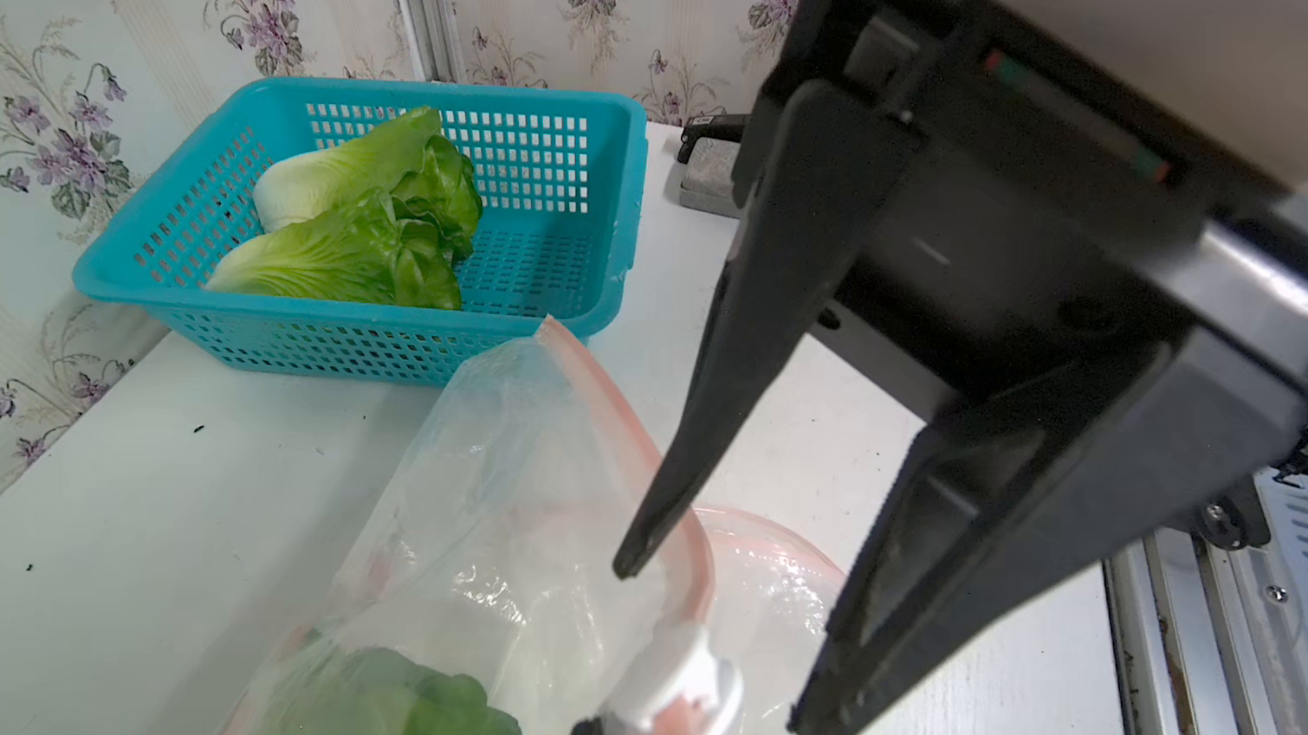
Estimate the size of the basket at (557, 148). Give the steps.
Actual span ≈ 35.7 cm
Opposite edges: (115, 214), (634, 245)
Apparent span = sqrt((634 - 115)^2 + (245 - 214)^2) = 520 px
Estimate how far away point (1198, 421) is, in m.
0.075
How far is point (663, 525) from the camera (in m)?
0.113
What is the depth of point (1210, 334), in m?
0.073
